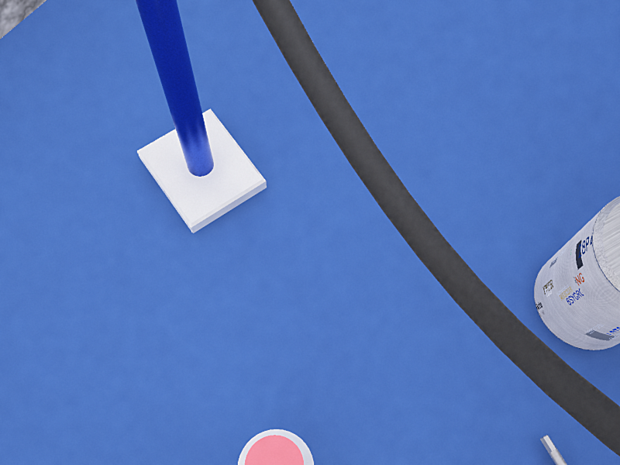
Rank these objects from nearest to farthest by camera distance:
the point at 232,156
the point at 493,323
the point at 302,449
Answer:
1. the point at 493,323
2. the point at 302,449
3. the point at 232,156

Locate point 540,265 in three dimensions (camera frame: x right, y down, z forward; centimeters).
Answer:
(17.1, 2.4, 49.2)

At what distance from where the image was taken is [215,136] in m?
0.510

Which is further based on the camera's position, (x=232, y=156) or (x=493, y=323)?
(x=232, y=156)

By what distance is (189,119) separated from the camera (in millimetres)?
425

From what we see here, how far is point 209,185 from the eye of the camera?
494 mm

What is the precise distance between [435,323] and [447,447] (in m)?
0.084

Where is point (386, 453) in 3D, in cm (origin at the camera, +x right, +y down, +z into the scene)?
(5.0, 14.6, 43.9)

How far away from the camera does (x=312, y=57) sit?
21.2cm

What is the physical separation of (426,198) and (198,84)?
0.208 m

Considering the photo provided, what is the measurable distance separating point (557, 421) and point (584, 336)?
6.1cm

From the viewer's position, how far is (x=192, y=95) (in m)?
0.406

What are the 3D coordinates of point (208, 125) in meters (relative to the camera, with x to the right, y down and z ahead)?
(-0.079, -0.082, 0.513)

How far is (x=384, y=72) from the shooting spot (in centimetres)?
55.4

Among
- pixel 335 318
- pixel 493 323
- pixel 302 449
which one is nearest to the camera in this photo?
pixel 493 323

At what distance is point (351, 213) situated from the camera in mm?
504

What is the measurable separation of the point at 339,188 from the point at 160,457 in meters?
0.231

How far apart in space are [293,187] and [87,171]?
0.522ft

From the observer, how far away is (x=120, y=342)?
1.518 ft

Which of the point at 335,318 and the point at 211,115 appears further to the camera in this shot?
the point at 211,115

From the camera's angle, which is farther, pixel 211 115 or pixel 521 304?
pixel 211 115

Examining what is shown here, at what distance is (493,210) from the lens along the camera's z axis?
1.667 feet

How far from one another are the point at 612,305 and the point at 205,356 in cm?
26.3
